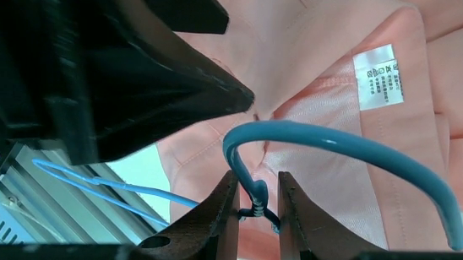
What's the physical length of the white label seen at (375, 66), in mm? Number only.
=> 42
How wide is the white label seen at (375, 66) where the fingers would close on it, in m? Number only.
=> 0.03
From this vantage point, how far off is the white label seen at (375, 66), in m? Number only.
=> 0.24
